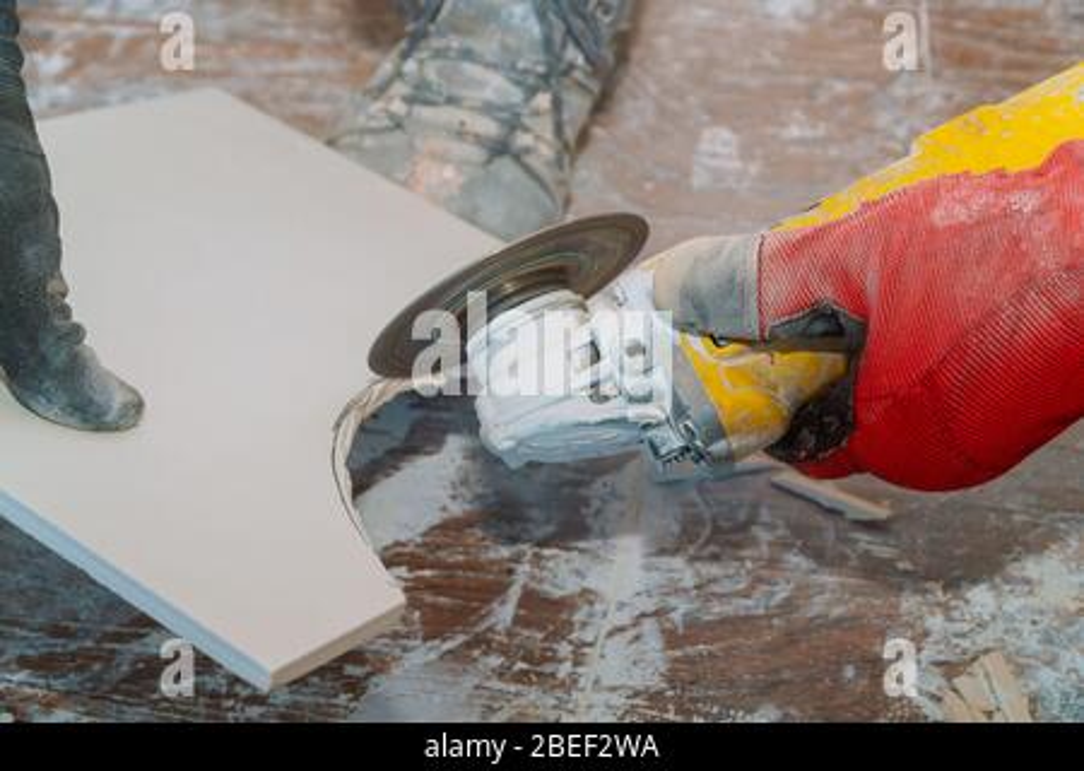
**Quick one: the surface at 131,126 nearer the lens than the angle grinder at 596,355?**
No

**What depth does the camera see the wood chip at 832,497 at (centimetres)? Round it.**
The camera is 97 cm from the wood chip at 832,497.

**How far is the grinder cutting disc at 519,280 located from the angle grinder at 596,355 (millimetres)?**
Approximately 58 mm.

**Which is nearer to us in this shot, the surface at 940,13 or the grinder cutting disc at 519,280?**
The nearer one is the grinder cutting disc at 519,280.

